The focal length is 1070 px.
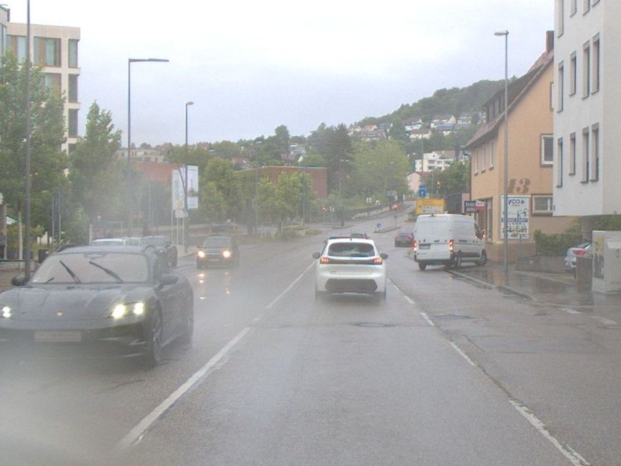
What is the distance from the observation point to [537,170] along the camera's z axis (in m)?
57.0

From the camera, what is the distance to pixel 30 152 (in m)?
47.6

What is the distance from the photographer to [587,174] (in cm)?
3720

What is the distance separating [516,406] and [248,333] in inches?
304

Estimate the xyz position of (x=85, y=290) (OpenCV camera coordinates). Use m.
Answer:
(-2.64, 0.64, 12.72)

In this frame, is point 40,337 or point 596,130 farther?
point 596,130

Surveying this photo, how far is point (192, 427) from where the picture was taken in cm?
857

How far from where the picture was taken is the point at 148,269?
12831mm

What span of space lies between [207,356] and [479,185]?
53.7 m

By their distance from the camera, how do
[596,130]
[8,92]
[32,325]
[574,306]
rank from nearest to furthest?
[32,325] < [574,306] < [596,130] < [8,92]

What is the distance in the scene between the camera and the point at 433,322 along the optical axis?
19.2 metres

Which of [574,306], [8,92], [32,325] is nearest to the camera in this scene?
[32,325]

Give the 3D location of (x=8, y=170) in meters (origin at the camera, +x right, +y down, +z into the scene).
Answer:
(-13.39, -2.65, 48.19)

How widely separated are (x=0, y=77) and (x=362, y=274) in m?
29.1

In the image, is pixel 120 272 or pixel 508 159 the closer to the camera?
pixel 120 272

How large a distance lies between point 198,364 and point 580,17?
2855cm

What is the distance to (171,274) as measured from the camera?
43.3 ft

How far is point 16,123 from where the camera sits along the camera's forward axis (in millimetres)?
46721

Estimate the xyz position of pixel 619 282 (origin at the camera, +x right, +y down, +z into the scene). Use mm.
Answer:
(7980, 1218, 27295)

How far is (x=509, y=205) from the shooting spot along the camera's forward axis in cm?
5702

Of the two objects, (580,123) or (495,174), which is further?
(495,174)

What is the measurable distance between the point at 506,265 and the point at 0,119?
23045 millimetres

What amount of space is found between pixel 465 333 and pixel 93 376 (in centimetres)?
691
